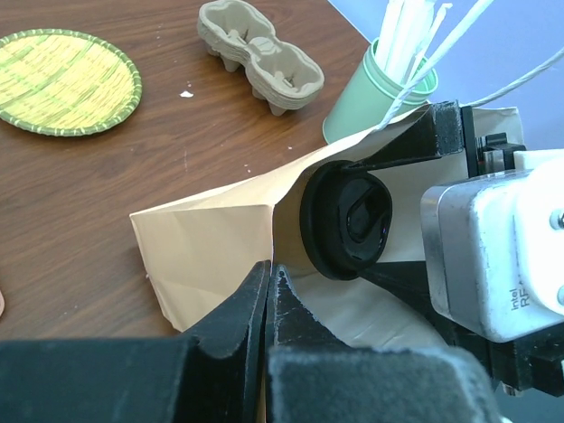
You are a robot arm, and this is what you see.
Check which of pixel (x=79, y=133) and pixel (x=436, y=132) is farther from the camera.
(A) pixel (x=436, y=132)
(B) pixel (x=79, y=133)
B
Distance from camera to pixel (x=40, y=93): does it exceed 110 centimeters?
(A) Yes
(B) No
B
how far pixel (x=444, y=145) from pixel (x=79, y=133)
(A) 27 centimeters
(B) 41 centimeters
B
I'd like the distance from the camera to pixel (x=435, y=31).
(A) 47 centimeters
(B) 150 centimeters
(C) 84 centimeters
A
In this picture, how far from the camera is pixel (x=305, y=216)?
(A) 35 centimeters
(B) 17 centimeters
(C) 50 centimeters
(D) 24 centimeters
D
